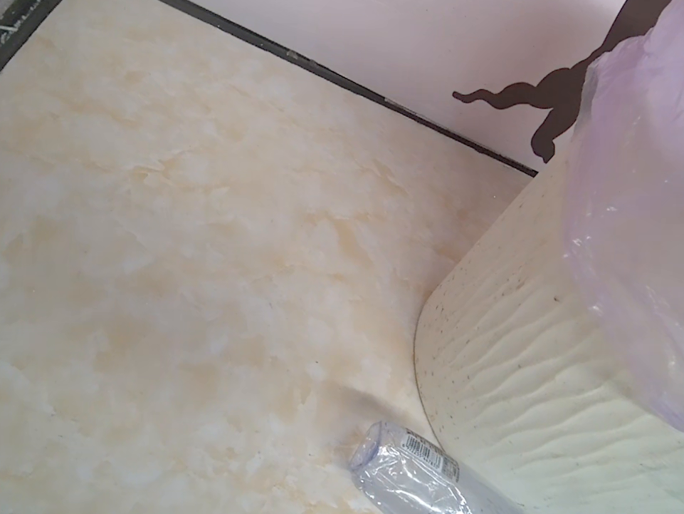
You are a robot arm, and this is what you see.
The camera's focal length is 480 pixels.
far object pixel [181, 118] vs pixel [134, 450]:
pixel [181, 118]
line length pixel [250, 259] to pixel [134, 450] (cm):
16
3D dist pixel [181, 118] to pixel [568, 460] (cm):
39
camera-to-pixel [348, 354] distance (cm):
38
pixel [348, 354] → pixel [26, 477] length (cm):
23
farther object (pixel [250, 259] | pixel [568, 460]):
pixel [250, 259]
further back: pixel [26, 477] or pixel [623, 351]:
pixel [26, 477]
